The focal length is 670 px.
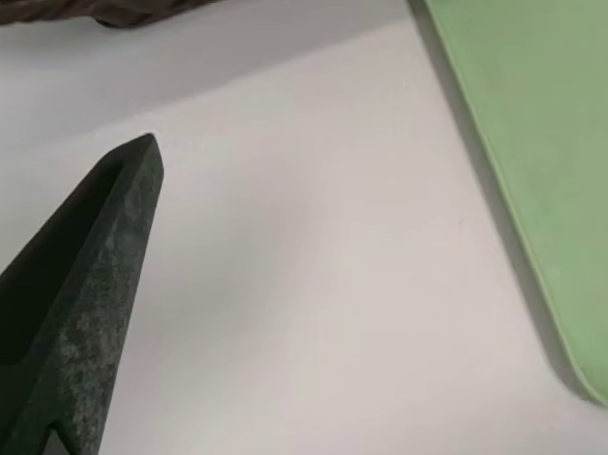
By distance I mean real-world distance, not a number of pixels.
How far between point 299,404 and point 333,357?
2.7 centimetres

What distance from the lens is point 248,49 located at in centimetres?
36.7

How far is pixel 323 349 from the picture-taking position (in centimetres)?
33.2

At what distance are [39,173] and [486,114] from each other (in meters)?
0.24

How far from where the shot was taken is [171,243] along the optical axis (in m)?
0.36

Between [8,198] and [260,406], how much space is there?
180 mm

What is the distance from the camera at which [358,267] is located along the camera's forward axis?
33.5 centimetres

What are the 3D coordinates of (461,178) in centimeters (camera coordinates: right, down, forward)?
(8.0, -2.5, 33.2)

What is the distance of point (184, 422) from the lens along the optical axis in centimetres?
33.9

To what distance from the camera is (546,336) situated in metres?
0.31

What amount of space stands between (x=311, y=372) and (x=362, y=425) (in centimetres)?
3.5

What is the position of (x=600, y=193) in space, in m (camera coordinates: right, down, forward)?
(0.145, -0.016, 0.315)

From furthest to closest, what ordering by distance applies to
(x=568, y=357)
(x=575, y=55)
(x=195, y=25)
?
(x=195, y=25), (x=575, y=55), (x=568, y=357)

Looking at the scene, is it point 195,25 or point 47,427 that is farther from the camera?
point 195,25

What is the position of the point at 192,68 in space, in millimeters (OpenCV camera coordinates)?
(-61, -88, 371)

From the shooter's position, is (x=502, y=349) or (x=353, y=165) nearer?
(x=502, y=349)

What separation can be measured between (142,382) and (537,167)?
8.82 inches

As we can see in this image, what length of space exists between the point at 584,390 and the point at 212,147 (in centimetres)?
22.2

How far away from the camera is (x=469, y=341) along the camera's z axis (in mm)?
319

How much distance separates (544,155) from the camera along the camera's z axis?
323mm

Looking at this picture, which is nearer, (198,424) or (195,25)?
(198,424)

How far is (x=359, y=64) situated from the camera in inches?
13.88

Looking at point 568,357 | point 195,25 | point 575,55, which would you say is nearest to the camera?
point 568,357
